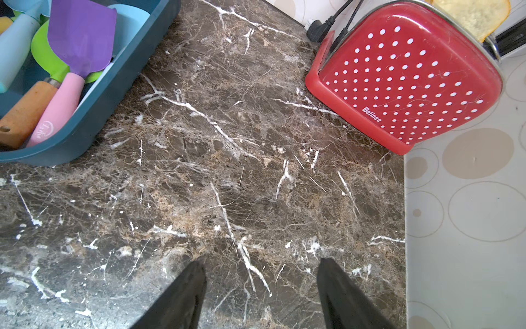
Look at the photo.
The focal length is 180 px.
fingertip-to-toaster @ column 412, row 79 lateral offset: 231 mm right
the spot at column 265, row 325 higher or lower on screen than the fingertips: lower
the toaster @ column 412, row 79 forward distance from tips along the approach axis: 248 mm
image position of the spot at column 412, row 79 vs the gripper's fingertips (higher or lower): higher
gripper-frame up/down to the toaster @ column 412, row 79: 69 mm up
